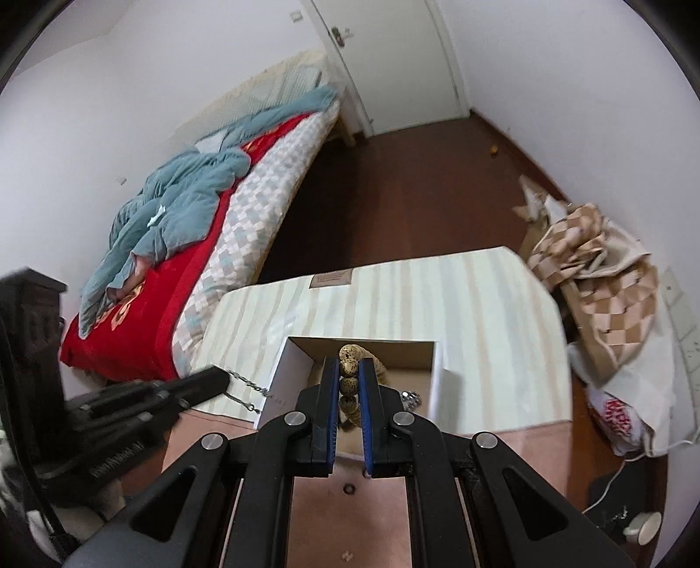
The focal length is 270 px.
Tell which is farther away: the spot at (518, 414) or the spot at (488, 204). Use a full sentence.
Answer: Looking at the spot at (518, 414) and the spot at (488, 204), the one further back is the spot at (488, 204).
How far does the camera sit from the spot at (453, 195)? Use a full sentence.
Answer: The distance between the lens and the spot at (453, 195) is 45.4 inches.
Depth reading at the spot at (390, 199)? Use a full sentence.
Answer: The distance between the camera and the spot at (390, 199) comes out to 51.3 inches.
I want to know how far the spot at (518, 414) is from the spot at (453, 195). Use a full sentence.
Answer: The actual distance between the spot at (518, 414) and the spot at (453, 195) is close to 45.4 inches.
